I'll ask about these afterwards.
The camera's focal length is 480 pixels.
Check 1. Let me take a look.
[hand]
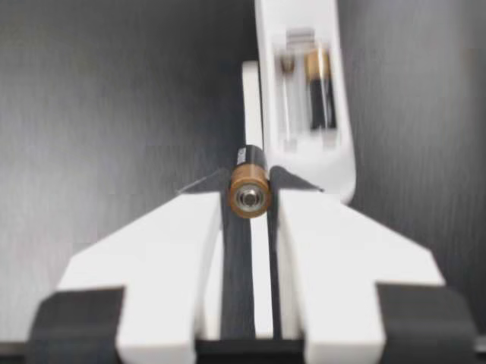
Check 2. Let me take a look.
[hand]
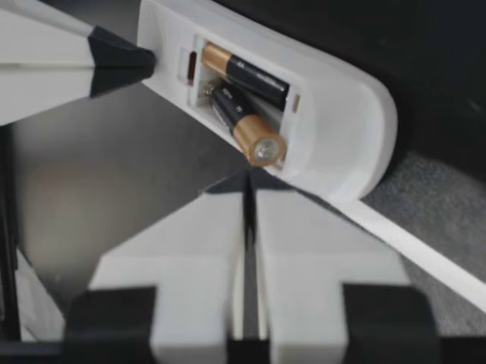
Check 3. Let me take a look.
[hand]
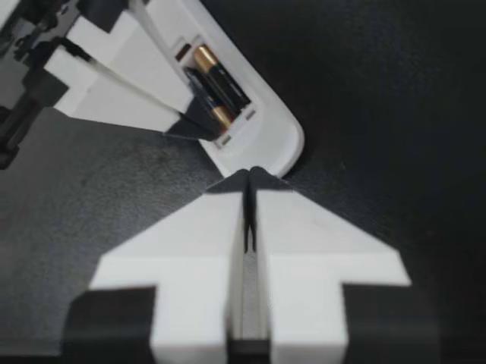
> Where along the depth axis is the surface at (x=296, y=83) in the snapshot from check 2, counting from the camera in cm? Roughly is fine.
It's 16 centimetres away.
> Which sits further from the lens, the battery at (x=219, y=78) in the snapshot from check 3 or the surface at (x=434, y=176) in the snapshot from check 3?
The battery at (x=219, y=78) in the snapshot from check 3 sits farther back.
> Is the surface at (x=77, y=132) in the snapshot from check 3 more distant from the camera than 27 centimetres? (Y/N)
Y
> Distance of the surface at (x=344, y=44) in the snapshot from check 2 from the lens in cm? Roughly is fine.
Looks like 18 centimetres.
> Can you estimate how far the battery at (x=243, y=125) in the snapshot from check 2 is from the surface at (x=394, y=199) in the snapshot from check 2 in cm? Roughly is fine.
They're about 6 centimetres apart.
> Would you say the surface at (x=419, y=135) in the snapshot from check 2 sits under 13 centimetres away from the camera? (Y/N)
N
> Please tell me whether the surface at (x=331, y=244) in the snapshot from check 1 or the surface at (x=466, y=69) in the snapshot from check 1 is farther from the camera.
Farther: the surface at (x=466, y=69) in the snapshot from check 1
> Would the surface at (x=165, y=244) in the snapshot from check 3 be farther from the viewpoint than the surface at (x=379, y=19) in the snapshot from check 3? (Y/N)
N
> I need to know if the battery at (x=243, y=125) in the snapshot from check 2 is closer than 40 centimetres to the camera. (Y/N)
Y
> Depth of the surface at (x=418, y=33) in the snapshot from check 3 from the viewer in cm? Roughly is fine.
24 centimetres or so.
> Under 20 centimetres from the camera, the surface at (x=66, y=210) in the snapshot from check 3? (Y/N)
N
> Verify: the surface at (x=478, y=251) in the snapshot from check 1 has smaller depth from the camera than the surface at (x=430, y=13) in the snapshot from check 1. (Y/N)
Y
